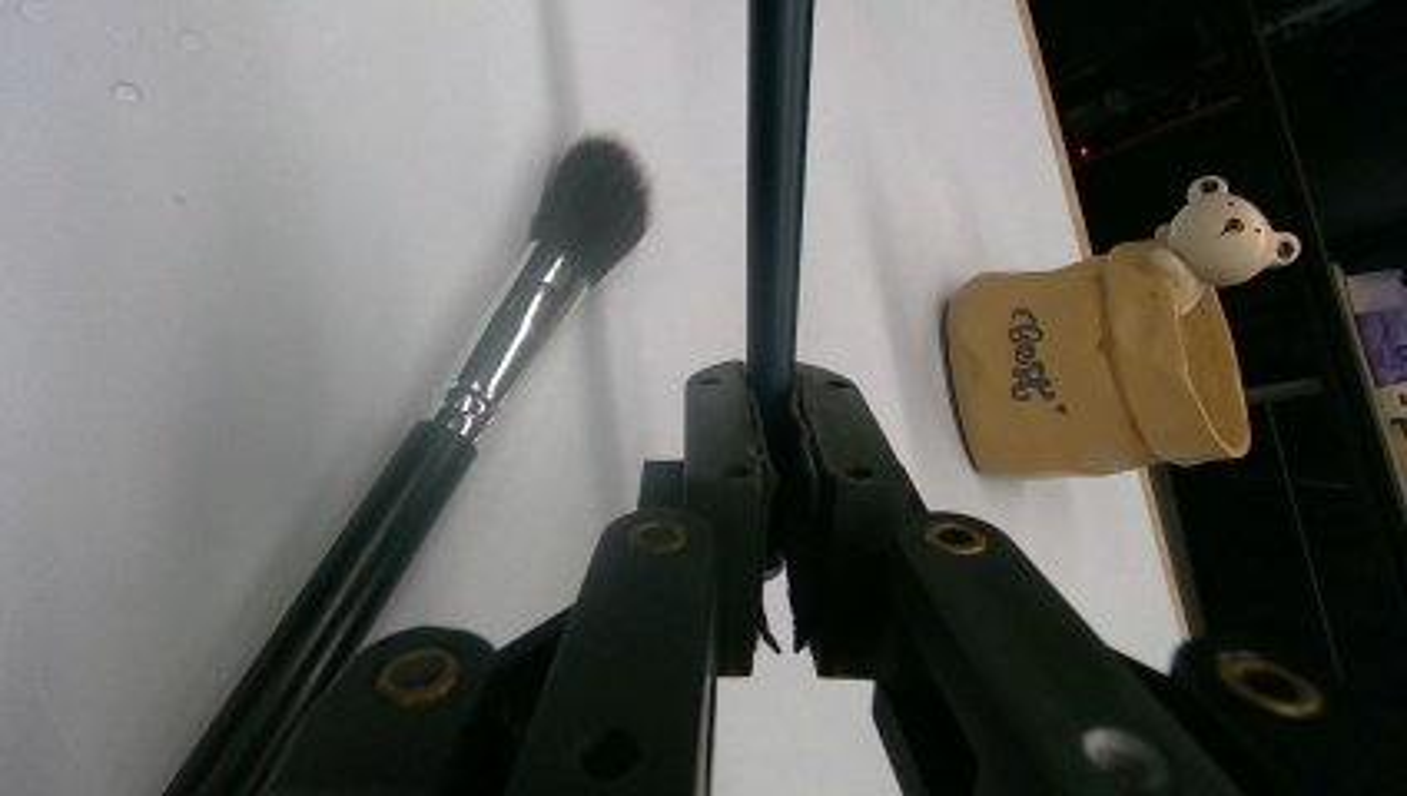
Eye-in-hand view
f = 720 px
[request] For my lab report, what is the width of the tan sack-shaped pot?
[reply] 2.8 inches.
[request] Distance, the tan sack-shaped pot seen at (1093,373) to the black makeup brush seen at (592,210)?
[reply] 6.6 inches.
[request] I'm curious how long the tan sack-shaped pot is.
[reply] 3.9 inches.
